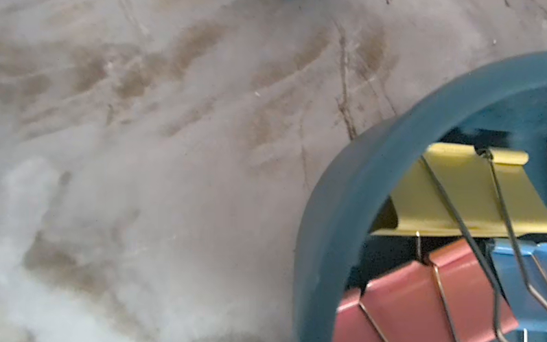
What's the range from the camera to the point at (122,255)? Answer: About 13 cm
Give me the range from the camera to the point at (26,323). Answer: About 13 cm
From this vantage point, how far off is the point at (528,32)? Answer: About 14 cm
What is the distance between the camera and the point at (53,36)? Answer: About 12 cm
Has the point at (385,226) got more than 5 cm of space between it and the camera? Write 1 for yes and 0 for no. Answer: 1
